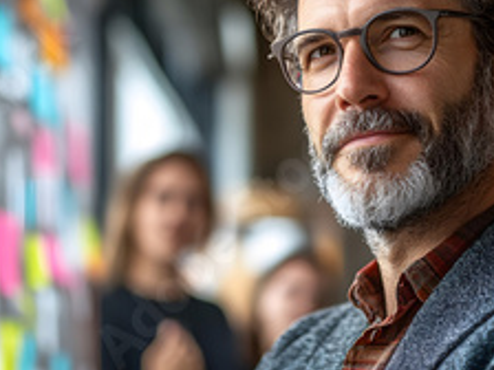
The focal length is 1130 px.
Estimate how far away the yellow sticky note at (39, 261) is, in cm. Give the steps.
Edge pixels: (32, 232), (39, 290)
Actual size: about 12.3 cm
Apparent size = sqrt((39 - 32)^2 + (290 - 232)^2) = 58 px
Distance from the camera = focal length * actual size / apparent size = 1130 * 12.3 / 58 = 239.6 cm
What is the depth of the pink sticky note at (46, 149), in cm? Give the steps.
Edge pixels: (44, 126), (44, 177)
Actual size: about 11.1 cm
Apparent size = 177 - 126 = 51 px
Distance from the camera = focal length * actual size / apparent size = 1130 * 11.1 / 51 = 245.9 cm
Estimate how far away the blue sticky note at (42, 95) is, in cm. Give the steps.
Edge pixels: (41, 64), (48, 125)
Actual size: about 13.7 cm
Apparent size = sqrt((48 - 41)^2 + (125 - 64)^2) = 61 px
Distance from the camera = focal length * actual size / apparent size = 1130 * 13.7 / 61 = 253.8 cm
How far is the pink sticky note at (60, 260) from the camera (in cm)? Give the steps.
Edge pixels: (52, 233), (66, 287)
Actual size: about 13.2 cm
Apparent size = sqrt((66 - 52)^2 + (287 - 233)^2) = 56 px
Distance from the camera = focal length * actual size / apparent size = 1130 * 13.2 / 56 = 266.4 cm
